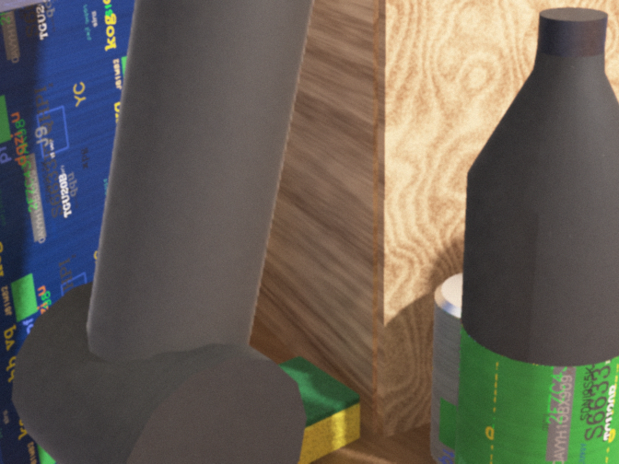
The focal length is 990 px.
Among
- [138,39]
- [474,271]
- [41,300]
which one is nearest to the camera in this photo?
[138,39]

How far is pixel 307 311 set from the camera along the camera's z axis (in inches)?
29.11

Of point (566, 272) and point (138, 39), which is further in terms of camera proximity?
point (566, 272)

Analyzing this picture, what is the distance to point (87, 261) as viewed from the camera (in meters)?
0.605

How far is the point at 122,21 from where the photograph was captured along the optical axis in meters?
0.588

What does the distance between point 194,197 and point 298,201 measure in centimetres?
30.9

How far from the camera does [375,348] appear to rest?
0.656 meters

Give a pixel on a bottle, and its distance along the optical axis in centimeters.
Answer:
[554, 262], 44.5 centimeters

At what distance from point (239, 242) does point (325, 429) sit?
266 mm

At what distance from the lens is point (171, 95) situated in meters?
0.397

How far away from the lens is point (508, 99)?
62.3 centimetres

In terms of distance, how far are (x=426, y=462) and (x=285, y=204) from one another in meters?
0.213

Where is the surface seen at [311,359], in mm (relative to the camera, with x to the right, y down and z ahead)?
(2, 96, 751)

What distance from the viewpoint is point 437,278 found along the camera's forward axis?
648mm

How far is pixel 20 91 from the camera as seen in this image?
0.534 meters

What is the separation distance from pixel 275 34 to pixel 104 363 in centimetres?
15.8

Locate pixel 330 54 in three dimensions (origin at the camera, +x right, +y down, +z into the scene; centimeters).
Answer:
(1.3, -11.1, 62.2)
